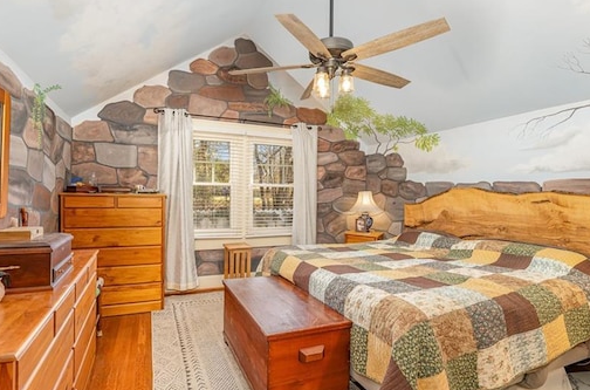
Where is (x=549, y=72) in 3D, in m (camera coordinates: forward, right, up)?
(2.77, 2.03, 0.99)

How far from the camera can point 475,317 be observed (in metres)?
1.74

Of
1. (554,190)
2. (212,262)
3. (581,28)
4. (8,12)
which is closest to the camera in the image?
(8,12)

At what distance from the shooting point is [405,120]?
415 centimetres

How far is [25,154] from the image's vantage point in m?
2.09

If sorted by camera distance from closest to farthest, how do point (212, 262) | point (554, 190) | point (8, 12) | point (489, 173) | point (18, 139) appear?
point (8, 12), point (18, 139), point (554, 190), point (489, 173), point (212, 262)

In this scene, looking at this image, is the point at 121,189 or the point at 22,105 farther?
the point at 121,189

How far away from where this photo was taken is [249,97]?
4.38 meters

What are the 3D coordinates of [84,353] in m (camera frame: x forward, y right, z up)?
(1.84, -1.31, -0.98)

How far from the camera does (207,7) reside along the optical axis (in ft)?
9.46

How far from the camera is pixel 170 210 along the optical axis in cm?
373

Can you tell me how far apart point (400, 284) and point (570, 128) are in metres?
2.13

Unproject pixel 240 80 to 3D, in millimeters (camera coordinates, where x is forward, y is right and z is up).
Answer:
(4327, -773, 1583)

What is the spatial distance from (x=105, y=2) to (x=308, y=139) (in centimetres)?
310

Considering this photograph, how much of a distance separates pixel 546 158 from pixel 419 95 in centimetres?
133

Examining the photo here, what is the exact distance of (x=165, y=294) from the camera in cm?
374

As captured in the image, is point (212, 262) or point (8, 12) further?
point (212, 262)

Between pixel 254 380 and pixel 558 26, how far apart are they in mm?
3177

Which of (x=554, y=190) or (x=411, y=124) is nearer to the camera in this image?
(x=554, y=190)

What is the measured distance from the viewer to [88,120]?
137 inches

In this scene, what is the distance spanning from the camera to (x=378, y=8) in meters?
2.98

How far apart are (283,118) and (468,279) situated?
125 inches

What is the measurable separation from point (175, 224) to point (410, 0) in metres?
3.28
